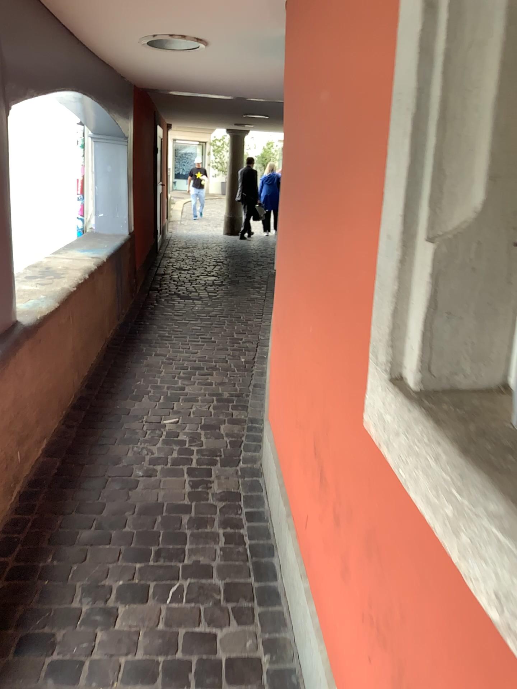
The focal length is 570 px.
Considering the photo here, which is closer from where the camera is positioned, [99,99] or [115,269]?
[99,99]

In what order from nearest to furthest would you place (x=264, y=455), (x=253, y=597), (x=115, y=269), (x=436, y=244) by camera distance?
(x=436, y=244), (x=253, y=597), (x=264, y=455), (x=115, y=269)

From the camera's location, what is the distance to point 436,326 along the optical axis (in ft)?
3.16

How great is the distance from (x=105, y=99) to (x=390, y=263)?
3.46 m

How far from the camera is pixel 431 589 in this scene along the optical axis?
2.68ft

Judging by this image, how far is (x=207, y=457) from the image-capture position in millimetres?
2615

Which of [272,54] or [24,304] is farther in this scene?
[272,54]

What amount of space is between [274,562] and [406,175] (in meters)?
1.44

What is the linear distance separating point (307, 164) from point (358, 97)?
54cm

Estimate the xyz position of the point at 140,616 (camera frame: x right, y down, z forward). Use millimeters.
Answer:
(-345, 822, 1686)

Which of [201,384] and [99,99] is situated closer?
[201,384]

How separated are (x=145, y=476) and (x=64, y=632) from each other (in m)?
0.85

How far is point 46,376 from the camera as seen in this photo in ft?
8.26

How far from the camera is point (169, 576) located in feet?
6.09

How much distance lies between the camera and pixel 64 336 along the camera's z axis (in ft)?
9.49

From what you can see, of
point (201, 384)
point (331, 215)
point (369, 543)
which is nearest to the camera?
point (369, 543)

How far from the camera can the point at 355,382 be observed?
4.05 feet

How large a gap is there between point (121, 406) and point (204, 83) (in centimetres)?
294

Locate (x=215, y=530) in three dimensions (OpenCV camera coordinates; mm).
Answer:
(-154, 709, 2102)

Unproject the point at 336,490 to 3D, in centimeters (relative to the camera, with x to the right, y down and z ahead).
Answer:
(18, 35, 132)

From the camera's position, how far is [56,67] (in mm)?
2818

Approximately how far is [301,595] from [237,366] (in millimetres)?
2363

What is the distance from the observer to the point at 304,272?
69.6 inches
